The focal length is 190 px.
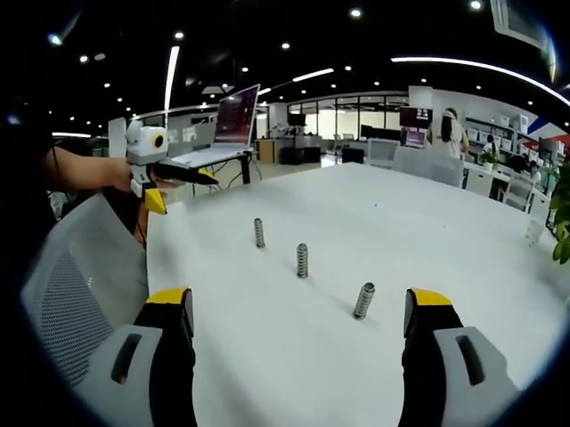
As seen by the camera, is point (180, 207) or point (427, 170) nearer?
point (180, 207)

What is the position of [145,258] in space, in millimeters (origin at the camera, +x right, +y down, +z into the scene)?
(-326, 109, 311)

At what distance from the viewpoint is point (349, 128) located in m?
5.46

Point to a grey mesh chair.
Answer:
(75,294)

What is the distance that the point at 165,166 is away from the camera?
11.61 inches

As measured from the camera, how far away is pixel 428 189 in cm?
68.8

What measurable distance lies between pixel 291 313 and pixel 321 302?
4.3cm

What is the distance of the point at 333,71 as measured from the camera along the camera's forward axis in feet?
13.67

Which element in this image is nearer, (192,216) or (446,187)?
(192,216)

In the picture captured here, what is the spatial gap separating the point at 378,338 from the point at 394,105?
6.27 meters

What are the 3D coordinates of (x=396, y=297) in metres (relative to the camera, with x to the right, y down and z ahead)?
(0.146, 0.125, 0.216)

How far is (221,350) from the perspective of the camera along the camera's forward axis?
0.15 metres

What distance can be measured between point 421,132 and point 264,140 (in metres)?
4.13

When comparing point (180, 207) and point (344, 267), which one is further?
point (180, 207)

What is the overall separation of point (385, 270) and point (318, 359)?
184mm

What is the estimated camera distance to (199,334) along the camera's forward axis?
170mm

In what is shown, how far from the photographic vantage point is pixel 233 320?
197mm

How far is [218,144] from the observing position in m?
0.78

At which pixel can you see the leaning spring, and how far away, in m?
(363, 301), 0.180 m
